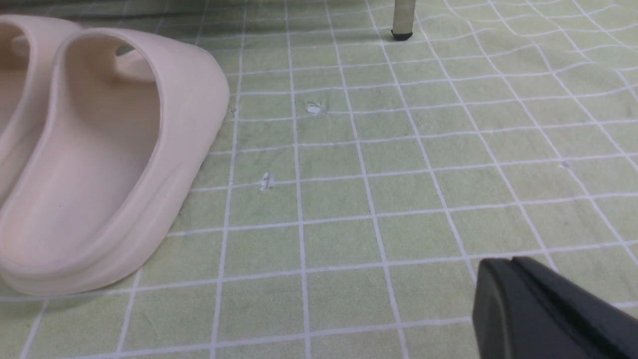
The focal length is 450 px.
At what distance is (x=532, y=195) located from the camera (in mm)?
307

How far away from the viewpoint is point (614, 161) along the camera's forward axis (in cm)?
32.7

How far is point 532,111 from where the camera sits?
0.376 meters

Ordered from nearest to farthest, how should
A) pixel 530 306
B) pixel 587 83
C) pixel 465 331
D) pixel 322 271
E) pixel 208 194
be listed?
pixel 530 306, pixel 465 331, pixel 322 271, pixel 208 194, pixel 587 83

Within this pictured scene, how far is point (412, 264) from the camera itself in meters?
0.269

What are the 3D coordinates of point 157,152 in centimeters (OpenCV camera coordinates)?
(-10.3, -1.9, 28.8)

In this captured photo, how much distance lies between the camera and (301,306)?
25.1 cm

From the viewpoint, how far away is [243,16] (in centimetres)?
53.7

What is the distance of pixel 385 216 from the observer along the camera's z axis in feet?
0.976

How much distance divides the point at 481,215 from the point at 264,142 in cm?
17.3

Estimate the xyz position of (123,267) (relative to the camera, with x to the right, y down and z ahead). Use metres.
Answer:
(-0.112, 0.048, 0.261)

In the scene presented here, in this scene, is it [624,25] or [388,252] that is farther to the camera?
[624,25]

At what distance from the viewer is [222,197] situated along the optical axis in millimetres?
317

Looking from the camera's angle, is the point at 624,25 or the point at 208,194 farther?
the point at 624,25

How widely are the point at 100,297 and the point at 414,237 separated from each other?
0.190 metres

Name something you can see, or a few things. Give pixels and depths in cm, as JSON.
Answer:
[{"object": "cream slipper", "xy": [105, 159], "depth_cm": 32.4}]

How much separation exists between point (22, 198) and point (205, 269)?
121 mm

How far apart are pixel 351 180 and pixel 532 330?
9.34 inches
